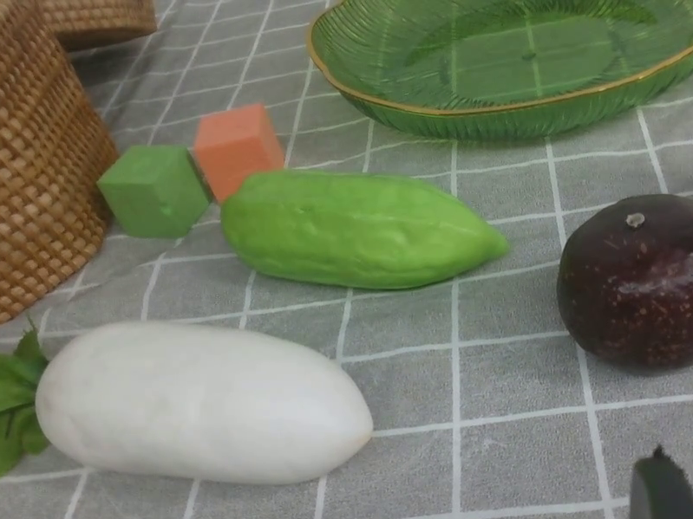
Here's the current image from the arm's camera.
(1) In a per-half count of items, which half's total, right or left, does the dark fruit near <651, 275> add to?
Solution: Right
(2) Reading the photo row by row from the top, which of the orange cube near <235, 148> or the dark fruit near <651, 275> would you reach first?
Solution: The orange cube
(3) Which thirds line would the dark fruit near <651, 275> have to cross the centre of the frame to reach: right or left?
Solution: Left
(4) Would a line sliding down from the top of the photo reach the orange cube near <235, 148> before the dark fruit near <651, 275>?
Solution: Yes
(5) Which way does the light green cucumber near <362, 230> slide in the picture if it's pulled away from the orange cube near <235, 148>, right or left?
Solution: Right
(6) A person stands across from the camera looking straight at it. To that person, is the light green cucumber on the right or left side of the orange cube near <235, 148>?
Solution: Left
